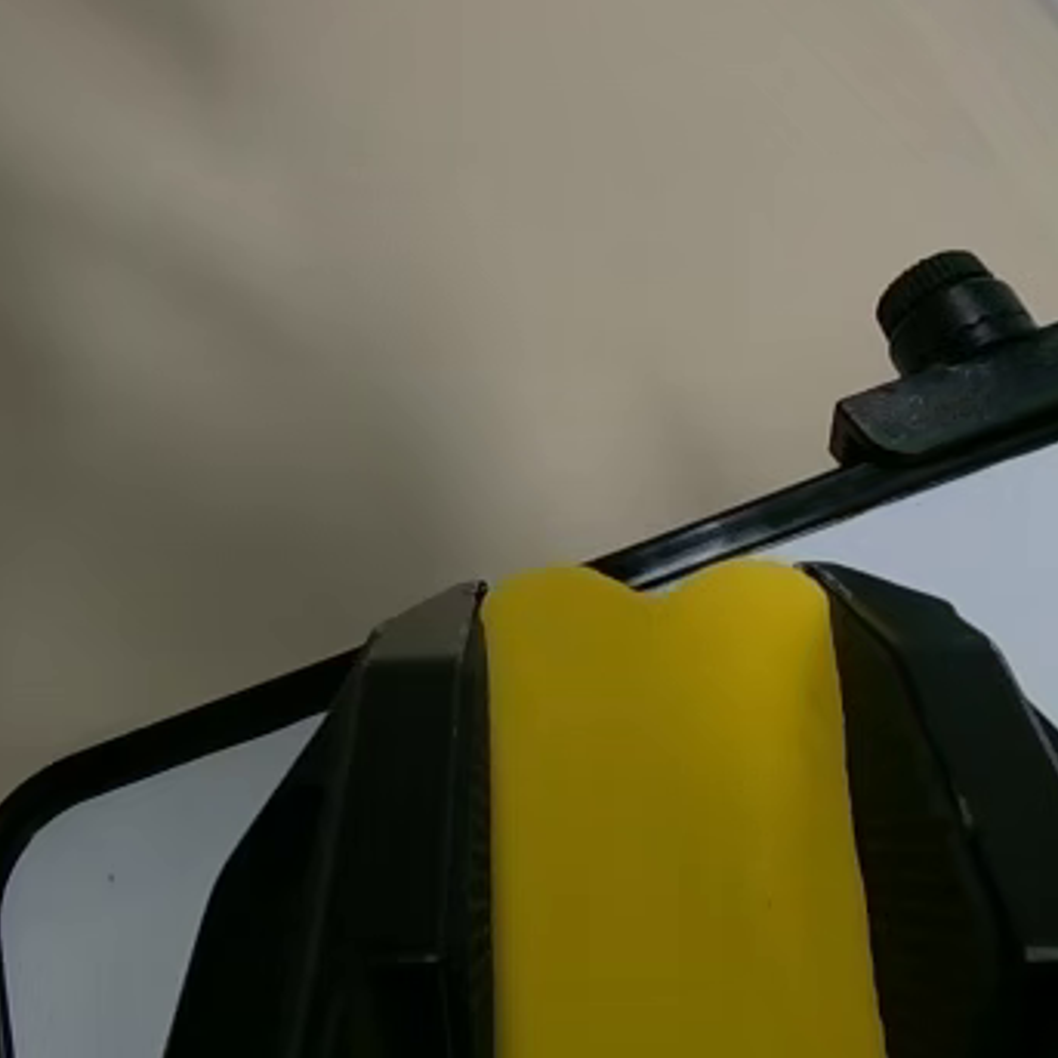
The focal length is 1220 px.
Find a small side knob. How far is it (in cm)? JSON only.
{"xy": [948, 313], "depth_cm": 12.8}
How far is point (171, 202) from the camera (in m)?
0.201
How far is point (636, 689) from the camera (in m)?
0.092
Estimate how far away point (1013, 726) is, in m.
0.075
